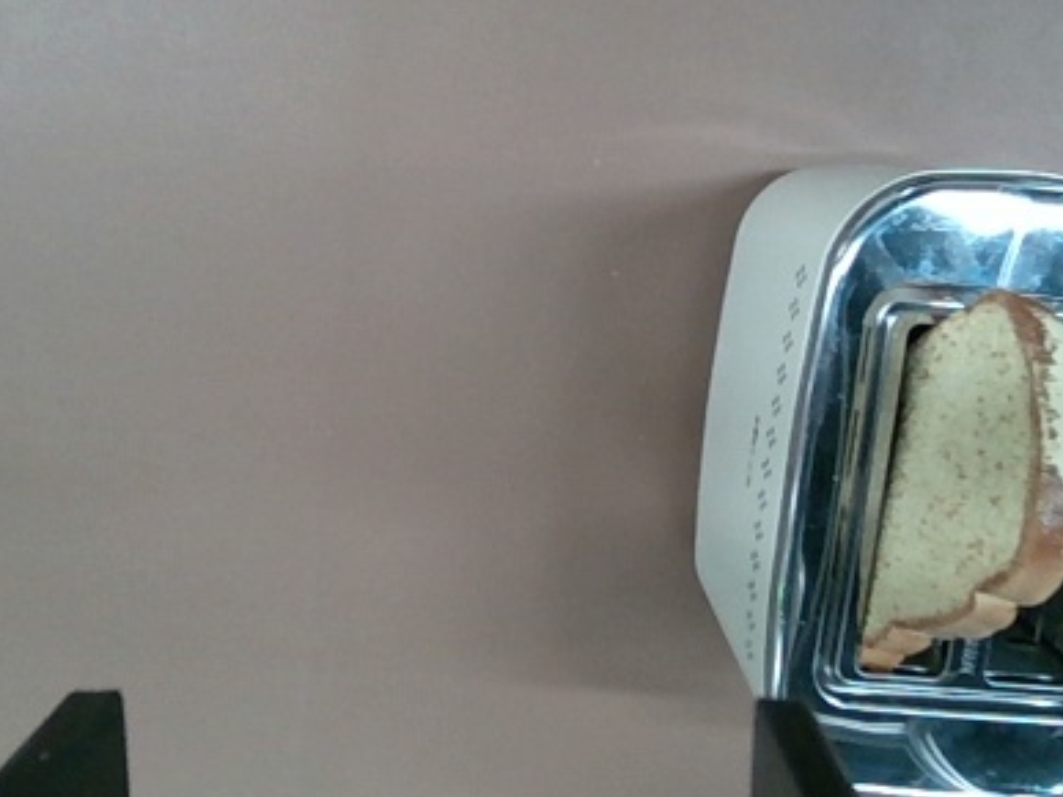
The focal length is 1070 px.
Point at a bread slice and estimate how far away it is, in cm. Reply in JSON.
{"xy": [992, 468], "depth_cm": 33.4}
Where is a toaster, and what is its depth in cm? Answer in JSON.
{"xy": [852, 254], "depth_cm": 38.7}
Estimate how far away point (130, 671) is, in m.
0.593
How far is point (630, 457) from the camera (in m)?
0.580
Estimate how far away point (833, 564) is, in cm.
40.7
